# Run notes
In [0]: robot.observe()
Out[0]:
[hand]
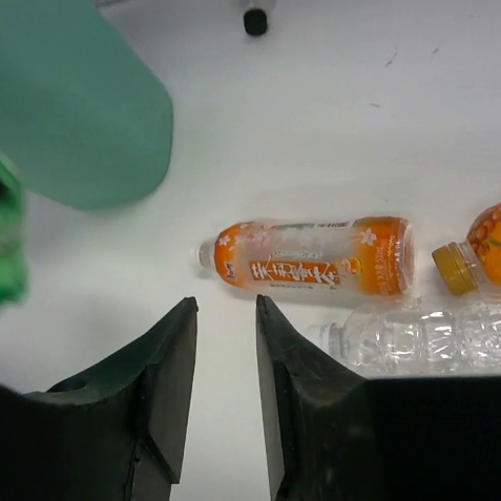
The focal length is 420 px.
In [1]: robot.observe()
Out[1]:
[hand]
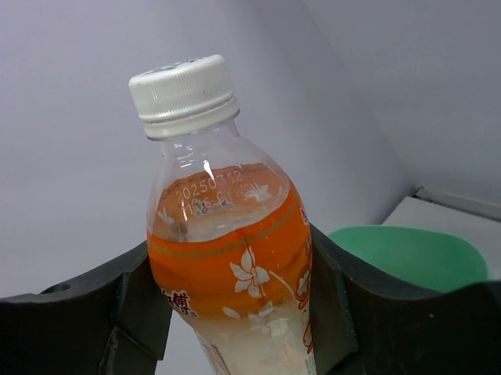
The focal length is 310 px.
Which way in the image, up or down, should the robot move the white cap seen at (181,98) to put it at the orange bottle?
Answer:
Down
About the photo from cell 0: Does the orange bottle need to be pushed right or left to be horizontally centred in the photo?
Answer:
Left
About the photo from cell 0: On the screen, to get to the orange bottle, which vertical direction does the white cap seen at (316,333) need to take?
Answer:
Up
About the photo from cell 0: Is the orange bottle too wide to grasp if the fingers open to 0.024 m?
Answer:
Yes
